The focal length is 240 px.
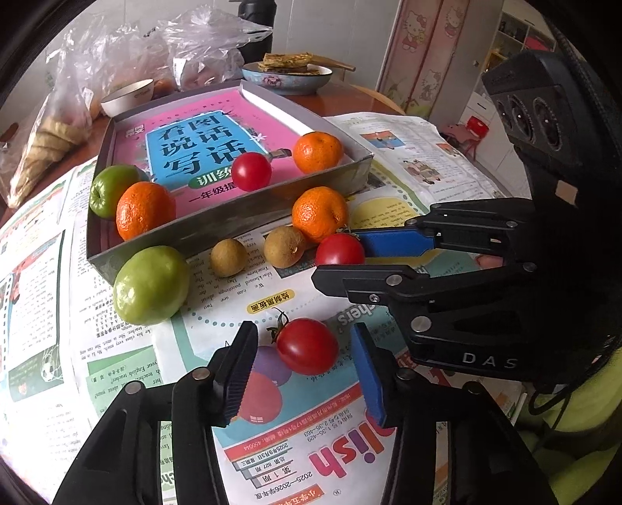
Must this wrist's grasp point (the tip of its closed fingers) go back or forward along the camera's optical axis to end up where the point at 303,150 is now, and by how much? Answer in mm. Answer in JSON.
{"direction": "forward", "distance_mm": 47}

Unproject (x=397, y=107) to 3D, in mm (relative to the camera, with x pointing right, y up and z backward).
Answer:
(243, 422, -500)

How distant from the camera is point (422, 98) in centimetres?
157.2

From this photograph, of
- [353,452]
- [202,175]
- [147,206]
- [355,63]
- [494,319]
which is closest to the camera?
[494,319]

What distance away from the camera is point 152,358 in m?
0.112

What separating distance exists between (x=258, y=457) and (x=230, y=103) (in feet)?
1.347

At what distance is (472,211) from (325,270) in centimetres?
9.9

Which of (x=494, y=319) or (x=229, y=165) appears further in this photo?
(x=229, y=165)

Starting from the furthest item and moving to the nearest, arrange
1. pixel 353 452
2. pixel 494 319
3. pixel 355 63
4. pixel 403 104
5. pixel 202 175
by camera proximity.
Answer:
1. pixel 403 104
2. pixel 355 63
3. pixel 202 175
4. pixel 353 452
5. pixel 494 319

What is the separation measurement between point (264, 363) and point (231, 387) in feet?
0.168

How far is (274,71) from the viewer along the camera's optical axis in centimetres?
32.8

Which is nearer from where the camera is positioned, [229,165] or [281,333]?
[281,333]

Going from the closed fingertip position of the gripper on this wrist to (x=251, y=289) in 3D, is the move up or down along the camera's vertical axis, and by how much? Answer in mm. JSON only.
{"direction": "up", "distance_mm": 20}

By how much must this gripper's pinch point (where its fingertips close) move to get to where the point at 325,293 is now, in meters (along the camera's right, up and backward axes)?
(0.011, 0.020, -0.001)

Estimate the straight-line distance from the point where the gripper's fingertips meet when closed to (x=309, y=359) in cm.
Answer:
2.5

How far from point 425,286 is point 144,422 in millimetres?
113

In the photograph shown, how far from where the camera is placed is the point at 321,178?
163 mm

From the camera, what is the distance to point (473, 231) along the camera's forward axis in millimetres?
110

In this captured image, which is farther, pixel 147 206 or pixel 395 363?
pixel 147 206

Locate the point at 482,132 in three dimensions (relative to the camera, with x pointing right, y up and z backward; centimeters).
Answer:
(203.5, 154.2, -187.9)

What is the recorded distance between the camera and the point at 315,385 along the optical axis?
0.118 m

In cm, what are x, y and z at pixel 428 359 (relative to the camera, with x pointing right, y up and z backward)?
(4.3, -3.3, -7.2)

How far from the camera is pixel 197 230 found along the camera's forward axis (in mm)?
135

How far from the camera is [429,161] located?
0.287 meters

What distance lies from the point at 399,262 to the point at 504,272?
3.91 inches

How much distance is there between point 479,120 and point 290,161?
304.6cm

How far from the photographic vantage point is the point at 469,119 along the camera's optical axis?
196.8cm
